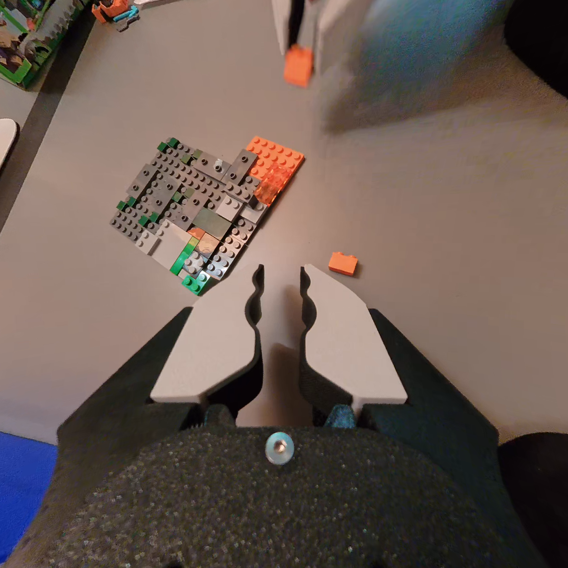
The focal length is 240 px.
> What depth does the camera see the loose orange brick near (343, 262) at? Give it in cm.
Depth: 14.9 centimeters.
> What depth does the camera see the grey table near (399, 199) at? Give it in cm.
Depth: 15.7 centimeters.
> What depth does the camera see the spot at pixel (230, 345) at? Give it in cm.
Depth: 7.7 centimeters.
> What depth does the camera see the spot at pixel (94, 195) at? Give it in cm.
Depth: 23.2 centimeters.
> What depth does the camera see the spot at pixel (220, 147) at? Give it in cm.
Depth: 20.5 centimeters.
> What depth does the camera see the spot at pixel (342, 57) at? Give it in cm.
Depth: 19.3 centimeters.
